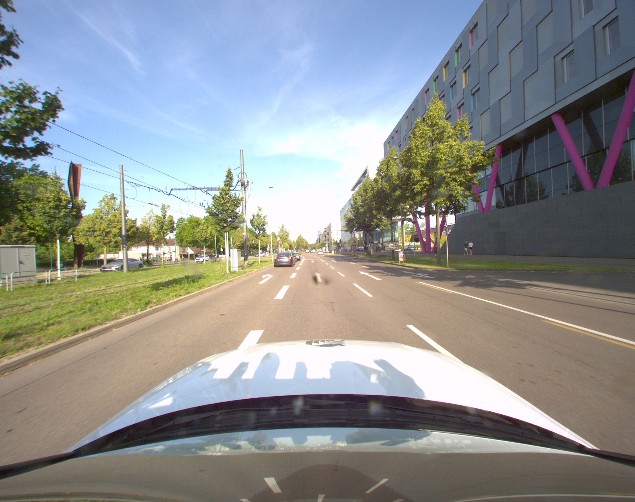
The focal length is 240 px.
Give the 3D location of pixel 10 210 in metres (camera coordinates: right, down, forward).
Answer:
(-41.98, -5.15, 31.99)

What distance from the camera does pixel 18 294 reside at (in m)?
11.0

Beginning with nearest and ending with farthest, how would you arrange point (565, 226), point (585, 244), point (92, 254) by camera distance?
1. point (585, 244)
2. point (565, 226)
3. point (92, 254)

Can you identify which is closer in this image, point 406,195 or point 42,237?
point 406,195

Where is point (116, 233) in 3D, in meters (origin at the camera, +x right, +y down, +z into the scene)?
(-29.77, -2.30, 34.42)

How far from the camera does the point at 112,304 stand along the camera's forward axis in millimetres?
6542

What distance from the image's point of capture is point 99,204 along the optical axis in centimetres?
3678

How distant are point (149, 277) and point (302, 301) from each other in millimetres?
16866

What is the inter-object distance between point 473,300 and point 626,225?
17.8 metres

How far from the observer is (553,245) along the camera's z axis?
2003 cm

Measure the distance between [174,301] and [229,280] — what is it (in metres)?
4.67

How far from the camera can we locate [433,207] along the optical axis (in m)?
17.9

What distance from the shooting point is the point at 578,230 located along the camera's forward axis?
18103 millimetres

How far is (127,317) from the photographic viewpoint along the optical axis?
5361mm

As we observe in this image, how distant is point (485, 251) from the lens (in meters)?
27.8

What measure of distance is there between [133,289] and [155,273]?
1391 cm

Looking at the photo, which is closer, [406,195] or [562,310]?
[562,310]

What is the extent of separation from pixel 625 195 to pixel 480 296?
17.4m

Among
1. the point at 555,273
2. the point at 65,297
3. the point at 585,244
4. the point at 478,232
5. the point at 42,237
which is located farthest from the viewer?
the point at 42,237

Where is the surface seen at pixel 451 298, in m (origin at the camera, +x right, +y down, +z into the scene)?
(3.95, 1.47, 7.27)

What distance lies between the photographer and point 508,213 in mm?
24338

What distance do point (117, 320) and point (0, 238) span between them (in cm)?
4513

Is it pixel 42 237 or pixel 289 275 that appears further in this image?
pixel 42 237
